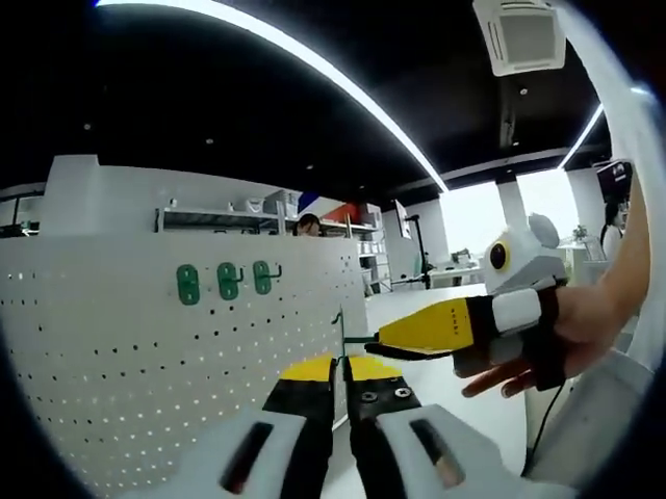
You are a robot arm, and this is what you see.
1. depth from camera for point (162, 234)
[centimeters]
It's 18.1 cm away.
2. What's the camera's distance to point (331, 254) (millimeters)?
About 404 mm.
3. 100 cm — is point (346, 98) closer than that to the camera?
no
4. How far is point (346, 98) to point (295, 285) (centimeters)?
It's about 261.0 cm.
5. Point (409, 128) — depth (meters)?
Somewhere near 2.893 m.
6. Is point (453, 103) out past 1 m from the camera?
yes
